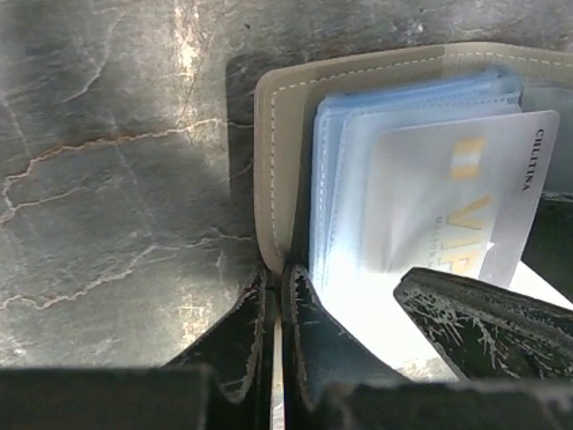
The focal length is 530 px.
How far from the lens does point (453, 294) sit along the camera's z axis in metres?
0.128

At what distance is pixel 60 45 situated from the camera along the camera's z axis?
0.335ft

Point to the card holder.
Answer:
(270, 154)

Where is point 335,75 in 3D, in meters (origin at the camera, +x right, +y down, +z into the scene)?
(0.012, -0.034, 0.128)

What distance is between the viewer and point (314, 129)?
12.6cm

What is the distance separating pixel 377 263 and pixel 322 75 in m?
0.053

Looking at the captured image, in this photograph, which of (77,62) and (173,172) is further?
(173,172)

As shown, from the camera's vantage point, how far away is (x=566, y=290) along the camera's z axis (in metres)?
0.158

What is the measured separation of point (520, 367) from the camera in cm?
11.9

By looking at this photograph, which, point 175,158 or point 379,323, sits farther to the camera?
point 379,323

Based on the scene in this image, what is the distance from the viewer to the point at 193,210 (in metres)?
0.133

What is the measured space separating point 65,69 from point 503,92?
107 mm

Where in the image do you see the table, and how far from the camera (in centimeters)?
(49,87), 10.5 centimeters

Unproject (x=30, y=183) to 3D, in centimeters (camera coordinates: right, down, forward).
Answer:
(-5.5, -0.7, 11.2)

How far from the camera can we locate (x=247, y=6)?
0.115 meters

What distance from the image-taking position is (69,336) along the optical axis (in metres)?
0.134

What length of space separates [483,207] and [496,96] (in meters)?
0.031

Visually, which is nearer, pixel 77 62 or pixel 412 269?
pixel 77 62

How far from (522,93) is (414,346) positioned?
8.6cm
